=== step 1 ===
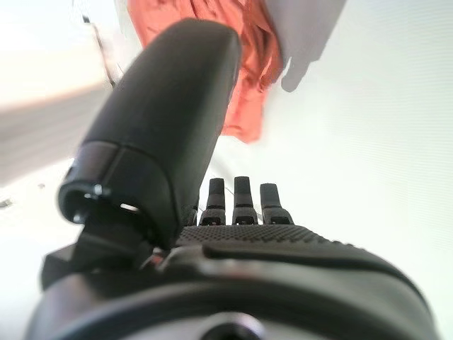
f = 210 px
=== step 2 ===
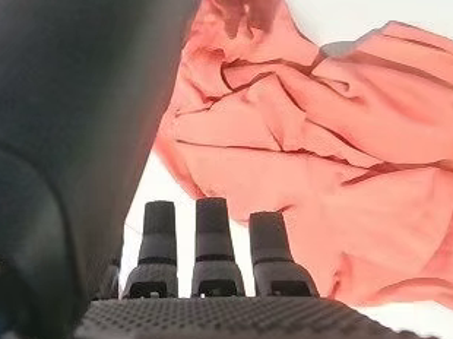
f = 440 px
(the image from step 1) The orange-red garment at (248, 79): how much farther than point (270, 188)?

6 inches.

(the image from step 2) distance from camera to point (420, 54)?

11 inches.

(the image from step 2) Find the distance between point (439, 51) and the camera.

11 inches.

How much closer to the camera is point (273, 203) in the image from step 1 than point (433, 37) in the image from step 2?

6 inches.

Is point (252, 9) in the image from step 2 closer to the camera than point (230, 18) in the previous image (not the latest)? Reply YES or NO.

NO.

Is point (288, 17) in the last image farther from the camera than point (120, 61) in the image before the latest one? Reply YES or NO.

NO.

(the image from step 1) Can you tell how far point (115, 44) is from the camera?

24 inches.

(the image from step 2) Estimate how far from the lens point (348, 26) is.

12 inches.

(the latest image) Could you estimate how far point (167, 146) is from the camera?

18 inches.

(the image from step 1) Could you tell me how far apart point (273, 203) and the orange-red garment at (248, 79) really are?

8 inches.

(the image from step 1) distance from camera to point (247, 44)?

10 inches.

